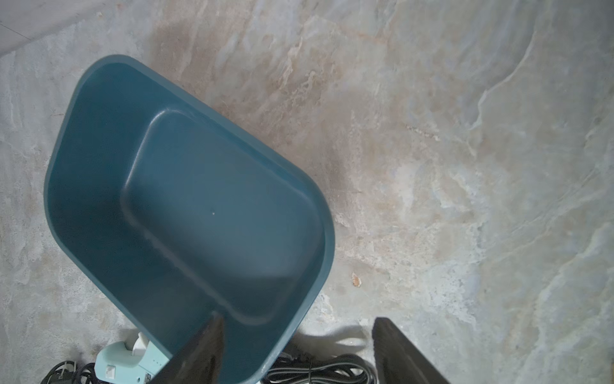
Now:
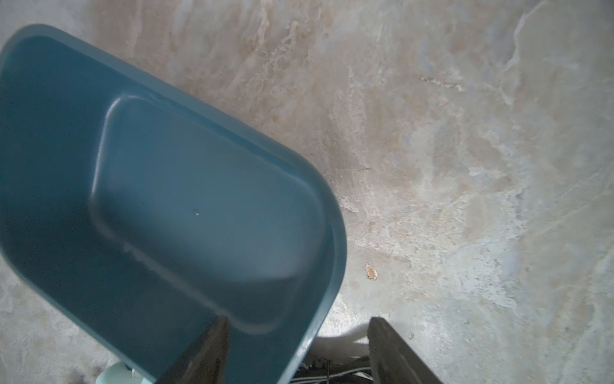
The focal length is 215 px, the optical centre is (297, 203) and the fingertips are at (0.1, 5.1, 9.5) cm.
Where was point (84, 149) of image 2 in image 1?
[127, 147]
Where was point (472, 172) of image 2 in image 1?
[443, 205]
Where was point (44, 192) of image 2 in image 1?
[90, 178]
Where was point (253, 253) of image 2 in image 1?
[256, 252]
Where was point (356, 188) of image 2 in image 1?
[349, 207]
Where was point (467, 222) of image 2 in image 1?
[438, 245]
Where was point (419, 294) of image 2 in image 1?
[395, 304]
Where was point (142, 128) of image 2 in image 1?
[177, 137]
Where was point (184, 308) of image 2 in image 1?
[190, 294]
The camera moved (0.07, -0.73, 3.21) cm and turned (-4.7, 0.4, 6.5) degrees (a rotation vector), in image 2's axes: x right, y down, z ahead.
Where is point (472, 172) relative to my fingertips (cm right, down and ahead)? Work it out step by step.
In image 1: (443, 205)
Lens distortion: small
With the camera's turn undone = (443, 205) rotated by (4.7, -0.4, -6.5) degrees = (440, 171)
Shift in x = 440 − 472 = -32 px
Pixels from centre = 440 − 297 = 143 px
Depth = (focal length × move right − pixels from centre × move ahead) / shift = (215 × 0.07 − 143 × 3.21) / (-32) = (15.05 − 459.03) / (-32) = -443.98 / (-32) = 13.9 cm
Right of the camera = (x − centre x) × depth / focal length = (472 − 297) × 13.9 / 215 = 11.3 cm
Down from the camera = (y − centre y) × depth / focal length = (172 − 203) × 13.9 / 215 = -2.0 cm
Offset = (right, down, depth) − fingertips = (11.3, -2.0, 13.9) − (0.1, 5.1, 9.5) = (11.2, -7.1, 4.4) cm
Between the fingers? no
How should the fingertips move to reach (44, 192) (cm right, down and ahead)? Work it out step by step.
In image 1: (90, 178)
Lens distortion: small
With the camera's turn undone = (90, 178) rotated by (4.7, -0.4, -6.5) degrees = (83, 184)
Shift in x = 83 − 44 = 39 px
Pixels from centre = 83 − 297 = -214 px
Depth = (focal length × move right − pixels from centre × move ahead) / shift = (215 × 0.07 − (-214) × 3.21) / 39 = (15.05 − (-686.94)) / 39 = 701.99 / 39 = 18.0 cm
Right of the camera = (x − centre x) × depth / focal length = (44 − 297) × 18.0 / 215 = -21.2 cm
Down from the camera = (y − centre y) × depth / focal length = (192 − 203) × 18.0 / 215 = -0.9 cm
Offset = (right, down, depth) − fingertips = (-21.2, -0.9, 18.0) − (0.1, 5.1, 9.5) = (-21.3, -6.0, 8.5) cm
Between the fingers? no
